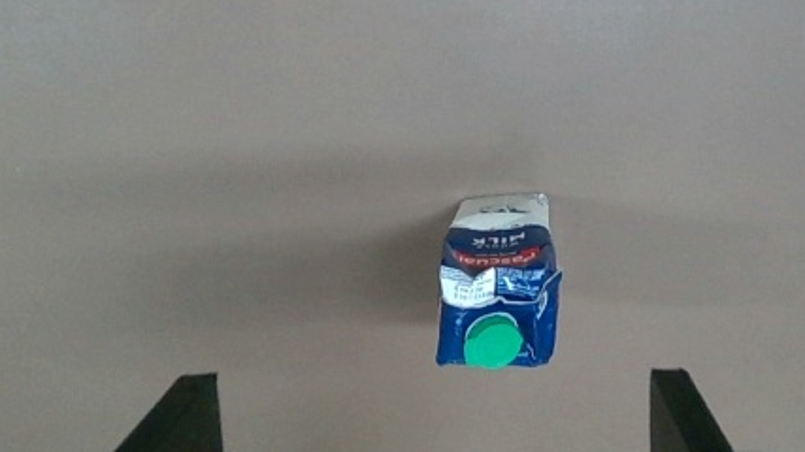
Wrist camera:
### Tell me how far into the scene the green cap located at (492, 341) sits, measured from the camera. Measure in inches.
I'd say 16.5 in.

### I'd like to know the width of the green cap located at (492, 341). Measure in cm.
My estimate is 3.4 cm.

